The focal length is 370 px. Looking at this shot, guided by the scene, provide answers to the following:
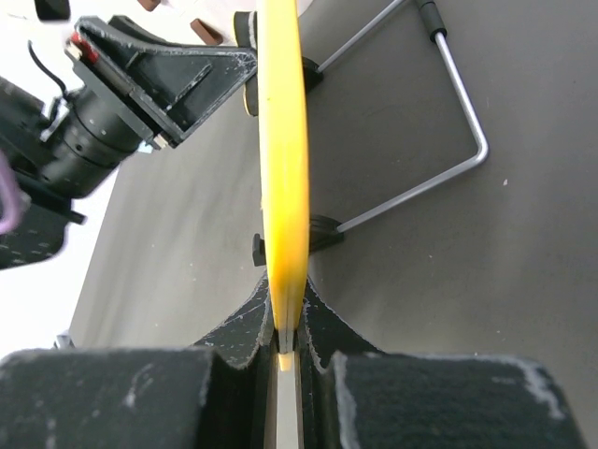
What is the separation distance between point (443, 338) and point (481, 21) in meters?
0.181

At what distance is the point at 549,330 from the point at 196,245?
33.7 centimetres

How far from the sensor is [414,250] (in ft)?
0.675

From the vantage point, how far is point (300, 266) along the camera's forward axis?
3.09 inches

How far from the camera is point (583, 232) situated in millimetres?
150

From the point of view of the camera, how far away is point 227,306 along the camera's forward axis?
1.082ft

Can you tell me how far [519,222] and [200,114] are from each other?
22.5 cm

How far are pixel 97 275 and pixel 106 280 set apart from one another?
0.066 meters

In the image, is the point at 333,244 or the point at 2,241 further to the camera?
the point at 2,241

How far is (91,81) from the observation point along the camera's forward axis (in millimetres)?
255

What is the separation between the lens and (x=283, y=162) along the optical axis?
0.226 feet

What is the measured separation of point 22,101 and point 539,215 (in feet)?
1.156

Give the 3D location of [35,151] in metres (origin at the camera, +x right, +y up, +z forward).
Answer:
(-0.212, 0.061, 0.291)

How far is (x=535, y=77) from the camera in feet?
0.592

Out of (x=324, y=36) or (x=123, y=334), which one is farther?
(x=123, y=334)

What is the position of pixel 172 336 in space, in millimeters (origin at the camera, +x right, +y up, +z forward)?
(-136, -117, 392)

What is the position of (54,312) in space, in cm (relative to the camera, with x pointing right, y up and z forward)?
(-53.6, -18.7, 79.4)

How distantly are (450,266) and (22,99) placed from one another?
32.6 cm

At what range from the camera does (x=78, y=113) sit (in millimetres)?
282

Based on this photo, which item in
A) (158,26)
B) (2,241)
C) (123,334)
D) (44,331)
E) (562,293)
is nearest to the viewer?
(562,293)

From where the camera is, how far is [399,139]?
0.768ft

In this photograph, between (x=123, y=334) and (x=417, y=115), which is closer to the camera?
(x=417, y=115)

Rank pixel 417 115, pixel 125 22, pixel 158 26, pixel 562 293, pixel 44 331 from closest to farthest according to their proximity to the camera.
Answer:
pixel 562 293 < pixel 417 115 < pixel 125 22 < pixel 158 26 < pixel 44 331
